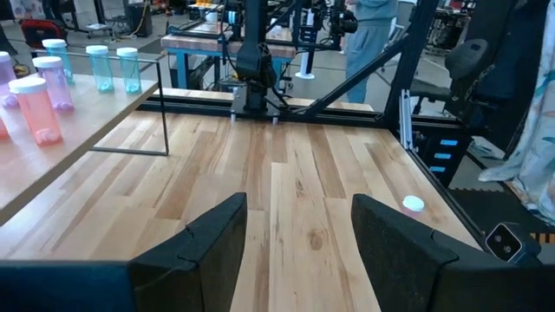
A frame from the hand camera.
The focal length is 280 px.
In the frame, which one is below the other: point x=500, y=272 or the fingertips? point x=500, y=272
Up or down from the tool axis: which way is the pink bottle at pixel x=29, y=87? up
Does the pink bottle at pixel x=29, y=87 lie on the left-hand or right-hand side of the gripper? left
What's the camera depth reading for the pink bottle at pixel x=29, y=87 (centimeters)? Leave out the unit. 25.8
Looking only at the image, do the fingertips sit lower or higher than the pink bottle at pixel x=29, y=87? lower
